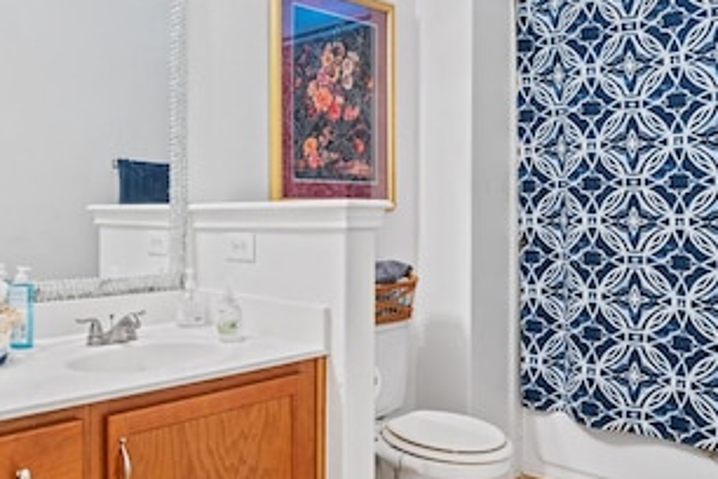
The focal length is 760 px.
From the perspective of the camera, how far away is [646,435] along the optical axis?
2.97 meters

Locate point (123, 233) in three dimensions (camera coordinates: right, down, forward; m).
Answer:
(-0.66, -0.02, 2.03)

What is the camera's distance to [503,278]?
321 cm

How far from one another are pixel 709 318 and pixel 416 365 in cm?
104

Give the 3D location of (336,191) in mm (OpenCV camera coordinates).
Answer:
(-92, -176, 2745)

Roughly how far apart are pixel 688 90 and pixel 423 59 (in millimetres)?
943

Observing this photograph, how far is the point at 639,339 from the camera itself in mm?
2936

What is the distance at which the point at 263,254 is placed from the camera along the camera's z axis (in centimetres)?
202

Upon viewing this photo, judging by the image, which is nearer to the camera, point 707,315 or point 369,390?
point 369,390

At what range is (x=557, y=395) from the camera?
3.16 metres

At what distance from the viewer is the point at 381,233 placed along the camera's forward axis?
2.95 meters

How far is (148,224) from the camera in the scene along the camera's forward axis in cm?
210

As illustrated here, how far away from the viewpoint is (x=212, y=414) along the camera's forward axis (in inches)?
64.3

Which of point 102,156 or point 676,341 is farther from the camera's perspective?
point 676,341

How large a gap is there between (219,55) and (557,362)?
70.8 inches

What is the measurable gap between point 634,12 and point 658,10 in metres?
0.08

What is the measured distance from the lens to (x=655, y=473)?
3.00 meters

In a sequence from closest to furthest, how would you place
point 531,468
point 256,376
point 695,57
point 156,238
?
point 256,376, point 156,238, point 695,57, point 531,468

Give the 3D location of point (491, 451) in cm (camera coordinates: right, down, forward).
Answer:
(37, 62, 234)

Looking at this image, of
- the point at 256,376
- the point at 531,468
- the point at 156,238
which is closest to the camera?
the point at 256,376

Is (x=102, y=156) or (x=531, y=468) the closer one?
(x=102, y=156)

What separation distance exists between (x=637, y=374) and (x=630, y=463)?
1.20 ft

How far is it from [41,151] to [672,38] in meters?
2.16
